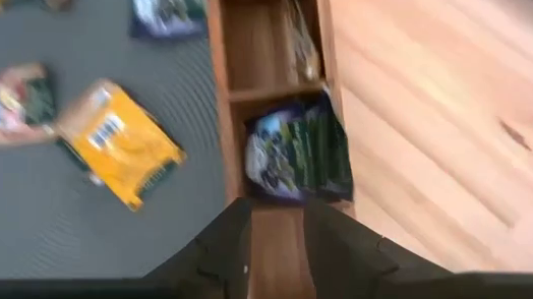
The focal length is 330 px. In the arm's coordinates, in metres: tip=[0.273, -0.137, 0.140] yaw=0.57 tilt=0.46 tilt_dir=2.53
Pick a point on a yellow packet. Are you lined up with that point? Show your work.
Yellow packet: pixel (119, 142)
Spot straight below the gripper: (294, 193)
Gap right in the picture: about -0.140 m
Gap up in the picture: about 0.036 m
Picture right, in the arm's axes = (cos(yaw), sin(yaw)) = (cos(0.57), sin(0.57)) = (0.842, 0.540)
Picture up, in the arm's axes = (-sin(yaw), cos(yaw)) = (-0.540, 0.842)
Move = gap right * picture right + gap up * picture up = -0.140 * (0.842, 0.540) + 0.036 * (-0.540, 0.842) = (-0.137, -0.045) m
New position = tip + move = (0.273, -0.137) + (-0.137, -0.045) = (0.136, -0.182) m
Distance to move = sqrt((-0.137)^2 + (-0.045)^2) = 0.144 m
Lined up (within 0.02 m)? 0.144 >= 0.02, so no
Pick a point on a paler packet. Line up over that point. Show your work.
Paler packet: pixel (303, 46)
Spot straight below the gripper: (294, 193)
Gap right in the picture: about 0.007 m
Gap up in the picture: about 0.099 m
Picture right, in the arm's axes = (cos(yaw), sin(yaw)) = (cos(0.57), sin(0.57)) = (0.842, 0.540)
Picture up, in the arm's axes = (-sin(yaw), cos(yaw)) = (-0.540, 0.842)
Move = gap right * picture right + gap up * picture up = 0.007 * (0.842, 0.540) + 0.099 * (-0.540, 0.842) = (-0.048, 0.087) m
New position = tip + move = (0.273, -0.137) + (-0.048, 0.087) = (0.225, -0.050) m
Distance to move = sqrt((-0.048)^2 + 0.087^2) = 0.099 m
Lined up to begin with (within 0.02 m)? 0.099 >= 0.02, so no
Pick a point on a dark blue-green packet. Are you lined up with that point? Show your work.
Dark blue-green packet: pixel (298, 156)
Spot straight below the gripper: (294, 193)
Gap right in the picture: about 0.003 m
Gap up in the picture: about 0.023 m
Picture right, in the arm's axes = (cos(yaw), sin(yaw)) = (cos(0.57), sin(0.57)) = (0.842, 0.540)
Picture up, in the arm's axes = (-sin(yaw), cos(yaw)) = (-0.540, 0.842)
Move = gap right * picture right + gap up * picture up = 0.003 * (0.842, 0.540) + 0.023 * (-0.540, 0.842) = (-0.010, 0.021) m
New position = tip + move = (0.273, -0.137) + (-0.010, 0.021) = (0.263, -0.116) m
Distance to move = sqrt((-0.010)^2 + 0.021^2) = 0.023 m
Lined up (within 0.02 m)? 0.023 >= 0.02, so no
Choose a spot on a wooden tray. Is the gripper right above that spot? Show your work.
Wooden tray: pixel (280, 236)
Spot straight below the gripper: (294, 193)
Gap right in the picture: about -0.011 m
Gap up in the picture: about -0.032 m
Picture right, in the arm's axes = (cos(yaw), sin(yaw)) = (cos(0.57), sin(0.57)) = (0.842, 0.540)
Picture up, in the arm's axes = (-sin(yaw), cos(yaw)) = (-0.540, 0.842)
Move = gap right * picture right + gap up * picture up = -0.011 * (0.842, 0.540) + (-0.032) * (-0.540, 0.842) = (0.008, -0.033) m
New position = tip + move = (0.273, -0.137) + (0.008, -0.033) = (0.281, -0.170) m
Distance to move = sqrt(0.008^2 + (-0.033)^2) = 0.034 m
Lined up (within 0.02 m)? 0.034 >= 0.02, so no
